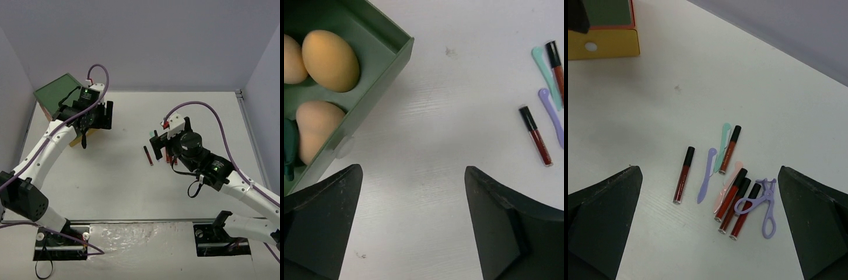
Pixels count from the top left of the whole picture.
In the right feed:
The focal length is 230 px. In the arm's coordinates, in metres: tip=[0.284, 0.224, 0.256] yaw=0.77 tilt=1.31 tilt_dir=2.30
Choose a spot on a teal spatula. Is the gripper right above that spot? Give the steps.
Teal spatula: at (723, 139)
Where the gripper would land: (687, 219)
Error right in the image ≈ 0.063 m
Error up in the image ≈ 0.149 m
Image right, in the arm's axes = (cos(yaw), sin(yaw)) = (cos(0.77), sin(0.77)) = (0.718, 0.696)
Image up, in the arm's axes = (-sin(yaw), cos(yaw)) = (-0.696, 0.718)
Move = error right × image right + error up × image up = 0.063 × (0.718, 0.696) + 0.149 × (-0.696, 0.718) = (-0.058, 0.151) m
Target = tip + move = (0.284, 0.224) + (-0.058, 0.151) = (0.226, 0.375) m
Length of the move = √((-0.058)² + 0.151²) = 0.162 m
Lined up (within 0.02 m)? 0.162 ≥ 0.02, so no
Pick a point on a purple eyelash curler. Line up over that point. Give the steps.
Purple eyelash curler: at (767, 197)
Where the gripper would land: (687, 219)
Error right in the image ≈ 0.137 m
Error up in the image ≈ 0.036 m
Image right, in the arm's axes = (cos(yaw), sin(yaw)) = (cos(0.77), sin(0.77)) = (0.718, 0.696)
Image up, in the arm's axes = (-sin(yaw), cos(yaw)) = (-0.696, 0.718)
Move = error right × image right + error up × image up = 0.137 × (0.718, 0.696) + 0.036 × (-0.696, 0.718) = (0.073, 0.121) m
Target = tip + move = (0.284, 0.224) + (0.073, 0.121) = (0.357, 0.345) m
Length of the move = √(0.073² + 0.121²) = 0.141 m
Lined up already (within 0.02 m)? 0.141 ≥ 0.02, so no
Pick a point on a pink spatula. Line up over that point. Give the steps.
Pink spatula: at (727, 186)
Where the gripper would land: (687, 219)
Error right in the image ≈ 0.070 m
Error up in the image ≈ 0.056 m
Image right, in the arm's axes = (cos(yaw), sin(yaw)) = (cos(0.77), sin(0.77)) = (0.718, 0.696)
Image up, in the arm's axes = (-sin(yaw), cos(yaw)) = (-0.696, 0.718)
Move = error right × image right + error up × image up = 0.070 × (0.718, 0.696) + 0.056 × (-0.696, 0.718) = (0.011, 0.089) m
Target = tip + move = (0.284, 0.224) + (0.011, 0.089) = (0.295, 0.313) m
Length of the move = √(0.011² + 0.089²) = 0.090 m
Lined up already (within 0.02 m)? 0.090 ≥ 0.02, so no
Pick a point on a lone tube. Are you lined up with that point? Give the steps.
Lone tube: at (682, 175)
Where the gripper would land: (687, 219)
Error right in the image ≈ -0.010 m
Error up in the image ≈ 0.070 m
Image right, in the arm's axes = (cos(yaw), sin(yaw)) = (cos(0.77), sin(0.77)) = (0.718, 0.696)
Image up, in the arm's axes = (-sin(yaw), cos(yaw)) = (-0.696, 0.718)
Move = error right × image right + error up × image up = -0.010 × (0.718, 0.696) + 0.070 × (-0.696, 0.718) = (-0.056, 0.043) m
Target = tip + move = (0.284, 0.224) + (-0.056, 0.043) = (0.228, 0.267) m
Length of the move = √((-0.056)² + 0.043²) = 0.071 m
Lined up (within 0.02 m)? 0.071 ≥ 0.02, so no
